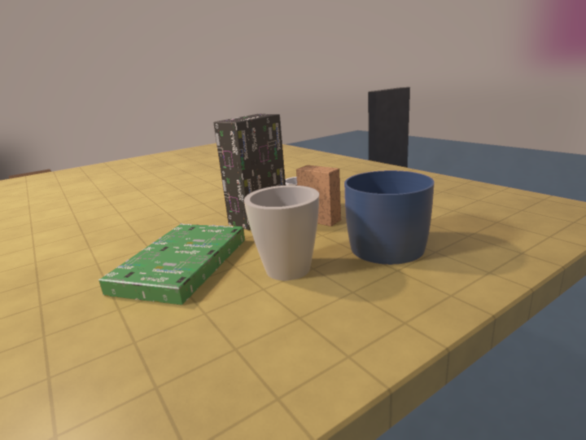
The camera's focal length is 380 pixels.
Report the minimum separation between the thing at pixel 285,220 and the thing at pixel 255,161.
0.076 m
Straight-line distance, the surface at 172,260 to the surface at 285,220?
0.118 m
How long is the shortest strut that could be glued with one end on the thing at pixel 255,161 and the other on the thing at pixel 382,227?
0.112 m
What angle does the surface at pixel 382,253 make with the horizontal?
82 degrees
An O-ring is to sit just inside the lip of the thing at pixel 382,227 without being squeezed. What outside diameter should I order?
0.076 m
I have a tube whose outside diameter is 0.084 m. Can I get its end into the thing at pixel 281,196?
nope
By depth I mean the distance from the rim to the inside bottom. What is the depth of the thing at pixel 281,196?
0.065 m
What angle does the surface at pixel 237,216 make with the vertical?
0 degrees
